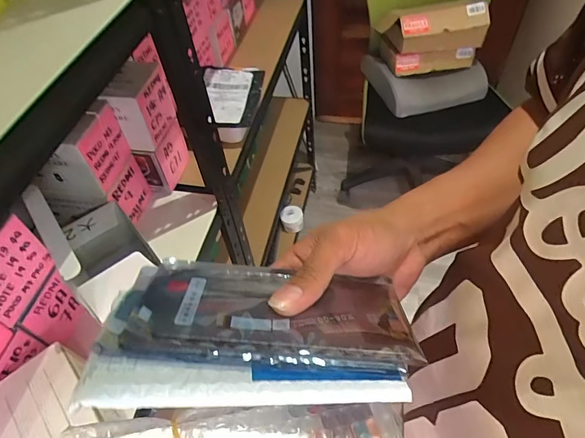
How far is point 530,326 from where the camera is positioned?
20.4 cm

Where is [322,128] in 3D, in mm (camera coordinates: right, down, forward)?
(152, -459, 2034)

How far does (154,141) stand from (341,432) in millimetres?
540

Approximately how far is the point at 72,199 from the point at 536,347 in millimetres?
634

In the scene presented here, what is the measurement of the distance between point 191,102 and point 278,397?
48.0 cm

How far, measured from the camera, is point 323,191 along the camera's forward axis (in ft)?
5.896

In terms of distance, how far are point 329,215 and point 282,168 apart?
14.52 inches

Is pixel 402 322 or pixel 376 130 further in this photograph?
pixel 376 130

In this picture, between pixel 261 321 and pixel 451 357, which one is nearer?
pixel 261 321

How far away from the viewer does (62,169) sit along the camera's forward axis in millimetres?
565

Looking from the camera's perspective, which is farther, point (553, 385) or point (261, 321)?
point (261, 321)

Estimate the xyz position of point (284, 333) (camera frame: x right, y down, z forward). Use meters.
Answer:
(-0.004, 0.067, 0.236)

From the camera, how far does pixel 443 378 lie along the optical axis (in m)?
0.278

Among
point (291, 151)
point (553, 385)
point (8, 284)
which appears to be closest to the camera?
point (553, 385)

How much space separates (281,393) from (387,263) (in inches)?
4.65

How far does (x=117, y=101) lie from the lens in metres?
0.582

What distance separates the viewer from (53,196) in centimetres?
62.6

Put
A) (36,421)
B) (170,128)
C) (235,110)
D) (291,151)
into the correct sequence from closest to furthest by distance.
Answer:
(36,421)
(170,128)
(235,110)
(291,151)

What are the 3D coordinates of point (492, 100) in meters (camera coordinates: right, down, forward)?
(0.667, -0.395, 1.344)

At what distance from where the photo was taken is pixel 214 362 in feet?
0.709

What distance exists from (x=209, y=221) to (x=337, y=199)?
1.081 m

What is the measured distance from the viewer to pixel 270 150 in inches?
55.84

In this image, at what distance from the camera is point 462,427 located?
9.97 inches
